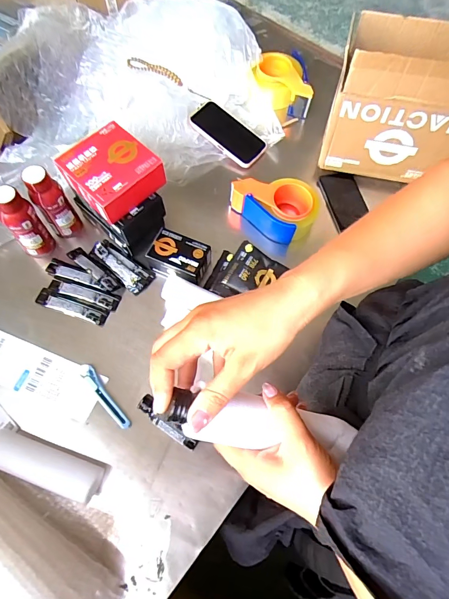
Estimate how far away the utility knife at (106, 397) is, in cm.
57.5
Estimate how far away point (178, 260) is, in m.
0.619
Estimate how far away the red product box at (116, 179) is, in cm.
58.3
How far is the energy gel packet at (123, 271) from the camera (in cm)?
66.2
